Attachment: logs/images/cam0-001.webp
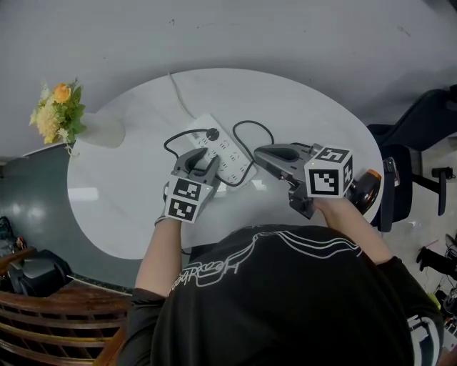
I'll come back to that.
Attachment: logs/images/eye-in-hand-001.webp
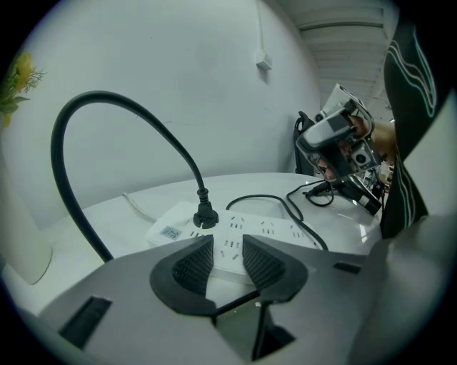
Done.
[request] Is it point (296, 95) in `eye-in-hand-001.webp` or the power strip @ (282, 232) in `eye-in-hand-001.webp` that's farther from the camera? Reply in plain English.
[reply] When point (296, 95) in `eye-in-hand-001.webp` and the power strip @ (282, 232) in `eye-in-hand-001.webp` are compared by camera distance, the farther is point (296, 95) in `eye-in-hand-001.webp`.
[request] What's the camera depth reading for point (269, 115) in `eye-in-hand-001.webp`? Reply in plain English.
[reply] Judging by eye, point (269, 115) in `eye-in-hand-001.webp` is 53.4 centimetres from the camera.
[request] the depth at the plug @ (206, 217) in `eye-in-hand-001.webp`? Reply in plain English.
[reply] The camera's distance to the plug @ (206, 217) in `eye-in-hand-001.webp` comes out to 13.3 centimetres.
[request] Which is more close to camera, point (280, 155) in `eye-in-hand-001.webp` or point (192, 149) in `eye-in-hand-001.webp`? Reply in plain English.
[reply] Weighing point (280, 155) in `eye-in-hand-001.webp` against point (192, 149) in `eye-in-hand-001.webp` for camera distance, the nearer is point (192, 149) in `eye-in-hand-001.webp`.
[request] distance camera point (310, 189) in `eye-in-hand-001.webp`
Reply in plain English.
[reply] The camera is separated from point (310, 189) in `eye-in-hand-001.webp` by 30.0 centimetres.
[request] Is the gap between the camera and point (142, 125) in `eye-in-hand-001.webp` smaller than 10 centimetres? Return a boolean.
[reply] False
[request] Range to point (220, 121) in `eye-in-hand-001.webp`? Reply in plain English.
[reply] Relative to the camera, point (220, 121) in `eye-in-hand-001.webp` sits at a depth of 37.4 centimetres.
